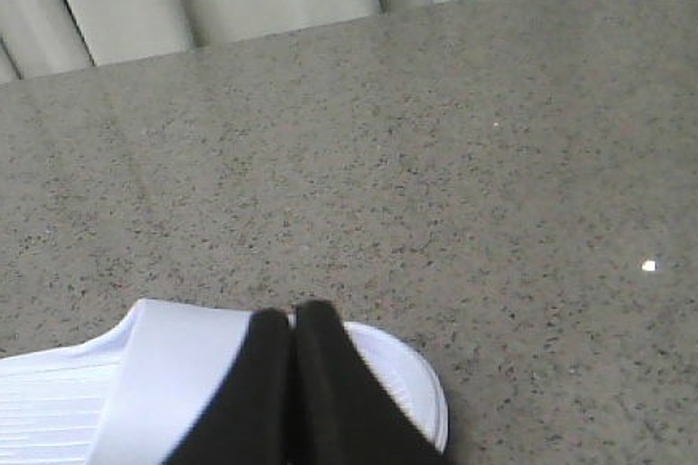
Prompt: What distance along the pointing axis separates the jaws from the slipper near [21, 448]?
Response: Projected onto the approach axis, the distance from the fingertips to the slipper near [21, 448] comes to 17.0cm.

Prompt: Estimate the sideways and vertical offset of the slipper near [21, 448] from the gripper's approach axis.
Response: The sideways and vertical offset from the gripper's axis to the slipper near [21, 448] is 11.4cm to the left and 16.3cm down.

